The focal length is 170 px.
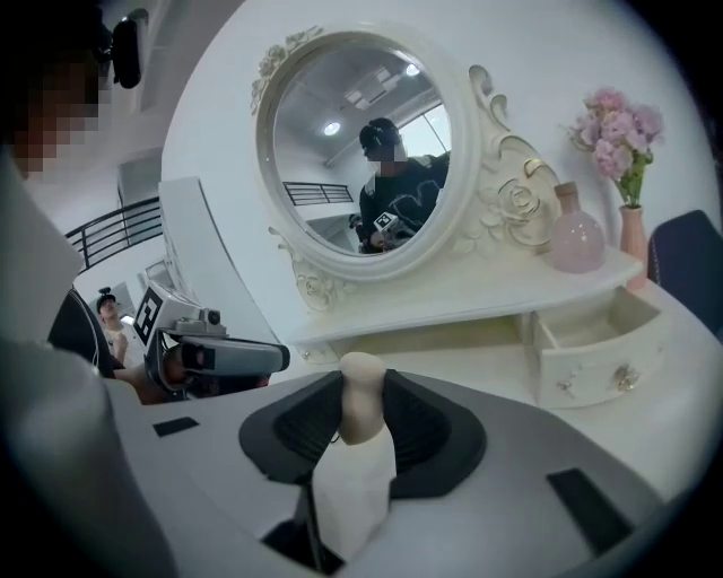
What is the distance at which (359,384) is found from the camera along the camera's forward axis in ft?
0.33

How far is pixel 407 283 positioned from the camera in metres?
0.36

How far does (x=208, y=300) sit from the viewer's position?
676 millimetres

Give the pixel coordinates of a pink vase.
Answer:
(575, 238)

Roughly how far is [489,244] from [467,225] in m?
0.05

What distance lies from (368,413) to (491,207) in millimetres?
320

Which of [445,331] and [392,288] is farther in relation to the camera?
[392,288]

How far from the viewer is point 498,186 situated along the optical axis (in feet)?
0.66

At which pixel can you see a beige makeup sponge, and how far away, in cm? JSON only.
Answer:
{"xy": [364, 416], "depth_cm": 9.8}

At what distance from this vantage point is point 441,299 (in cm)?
27.6

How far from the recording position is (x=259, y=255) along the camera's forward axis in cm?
63.6

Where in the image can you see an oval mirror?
[356, 151]

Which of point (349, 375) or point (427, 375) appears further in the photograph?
point (427, 375)

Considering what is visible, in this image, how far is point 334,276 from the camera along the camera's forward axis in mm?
432

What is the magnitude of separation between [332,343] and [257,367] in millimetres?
293

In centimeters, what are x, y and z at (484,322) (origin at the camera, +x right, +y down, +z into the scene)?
(23.2, 6.6, 28.8)

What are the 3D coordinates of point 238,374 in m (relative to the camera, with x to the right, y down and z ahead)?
(-0.110, 0.076, 0.123)

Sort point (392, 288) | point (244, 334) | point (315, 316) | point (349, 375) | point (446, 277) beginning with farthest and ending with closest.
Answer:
point (244, 334)
point (315, 316)
point (392, 288)
point (446, 277)
point (349, 375)

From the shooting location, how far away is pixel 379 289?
0.40 m

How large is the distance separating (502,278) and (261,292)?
2.951 feet
